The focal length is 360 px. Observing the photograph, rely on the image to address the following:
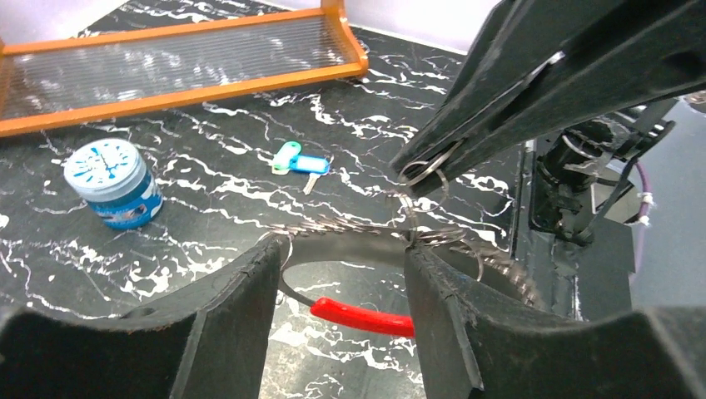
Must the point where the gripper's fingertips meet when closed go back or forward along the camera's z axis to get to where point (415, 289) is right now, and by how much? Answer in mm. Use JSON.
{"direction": "back", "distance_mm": 24}

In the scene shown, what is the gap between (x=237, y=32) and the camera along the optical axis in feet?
1.896

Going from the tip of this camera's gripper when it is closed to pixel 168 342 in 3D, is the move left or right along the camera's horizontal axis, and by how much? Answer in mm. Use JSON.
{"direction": "left", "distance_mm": 26}

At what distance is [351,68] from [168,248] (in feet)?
1.122

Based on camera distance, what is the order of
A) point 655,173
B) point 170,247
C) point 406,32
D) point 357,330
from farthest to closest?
point 406,32 > point 655,173 > point 170,247 > point 357,330

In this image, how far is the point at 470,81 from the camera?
0.340 ft

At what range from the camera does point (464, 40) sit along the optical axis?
0.625m

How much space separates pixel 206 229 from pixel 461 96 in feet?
1.091

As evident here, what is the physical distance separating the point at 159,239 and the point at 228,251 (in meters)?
0.073

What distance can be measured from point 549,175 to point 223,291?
451mm

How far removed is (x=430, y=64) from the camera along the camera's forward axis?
0.583m

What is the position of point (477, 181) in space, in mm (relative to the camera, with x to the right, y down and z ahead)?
(162, -26, 443)

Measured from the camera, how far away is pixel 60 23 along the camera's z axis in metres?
0.559

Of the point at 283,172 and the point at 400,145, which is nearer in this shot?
the point at 283,172

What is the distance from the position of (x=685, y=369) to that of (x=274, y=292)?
12.3 centimetres

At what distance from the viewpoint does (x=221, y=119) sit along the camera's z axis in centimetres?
47.5

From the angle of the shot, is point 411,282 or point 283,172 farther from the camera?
point 283,172

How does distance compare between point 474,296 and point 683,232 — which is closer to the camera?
point 474,296

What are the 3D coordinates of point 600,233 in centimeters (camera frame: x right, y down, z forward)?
(29.2, 3.6, 40.8)

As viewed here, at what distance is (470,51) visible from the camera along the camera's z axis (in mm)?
135

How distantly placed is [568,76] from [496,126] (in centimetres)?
2.2

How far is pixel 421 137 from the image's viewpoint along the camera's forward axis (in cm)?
11.8

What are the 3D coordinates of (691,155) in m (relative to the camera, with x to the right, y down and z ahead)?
(0.483, -0.066, 0.498)

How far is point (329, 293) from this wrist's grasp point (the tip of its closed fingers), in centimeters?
21.0

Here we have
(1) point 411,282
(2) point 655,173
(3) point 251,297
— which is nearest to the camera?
(3) point 251,297

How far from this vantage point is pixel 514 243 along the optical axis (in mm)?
395

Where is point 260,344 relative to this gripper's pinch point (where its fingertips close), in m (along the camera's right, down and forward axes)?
(-0.026, 0.028, -0.033)
